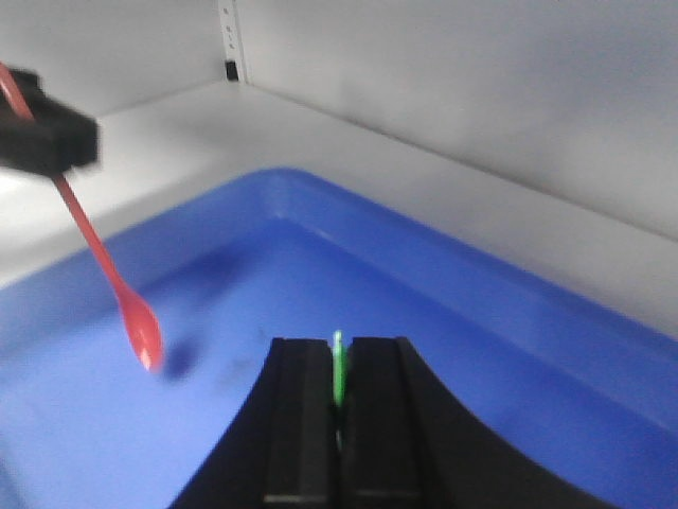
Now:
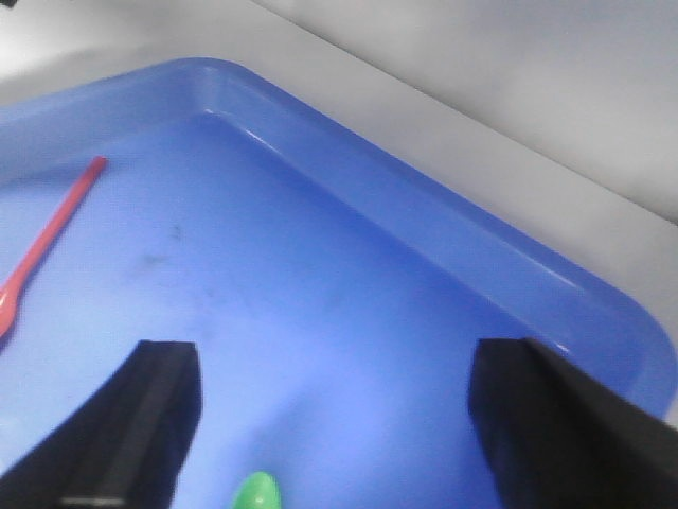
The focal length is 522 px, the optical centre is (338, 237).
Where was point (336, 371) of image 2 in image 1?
hidden
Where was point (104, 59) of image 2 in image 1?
[188, 180]
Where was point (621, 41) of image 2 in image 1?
[676, 102]
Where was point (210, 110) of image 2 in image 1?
[279, 214]
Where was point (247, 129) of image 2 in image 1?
[317, 229]
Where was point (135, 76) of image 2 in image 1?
[215, 195]
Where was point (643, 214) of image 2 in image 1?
out of view
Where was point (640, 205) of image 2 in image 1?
out of view
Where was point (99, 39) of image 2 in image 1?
[182, 162]
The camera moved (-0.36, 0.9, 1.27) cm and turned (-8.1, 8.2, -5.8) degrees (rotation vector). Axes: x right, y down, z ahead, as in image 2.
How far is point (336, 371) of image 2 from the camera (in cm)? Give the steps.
Match in image 1: hidden, so can't triangulate
Depth: about 21.9 cm
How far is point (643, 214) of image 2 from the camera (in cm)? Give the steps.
Match in image 1: out of view, so can't triangulate
Depth: about 33.7 cm
